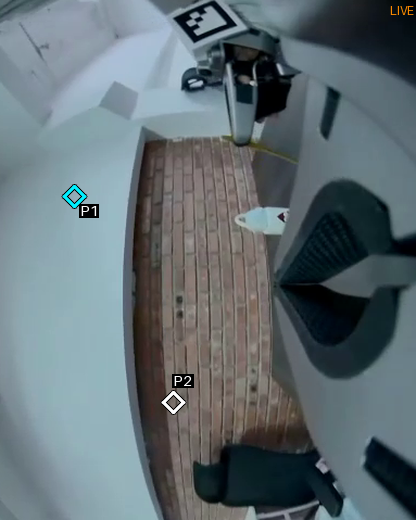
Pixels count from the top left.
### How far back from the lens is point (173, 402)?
~619mm.

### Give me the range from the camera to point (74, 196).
~737mm.

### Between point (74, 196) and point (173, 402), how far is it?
~1228mm.

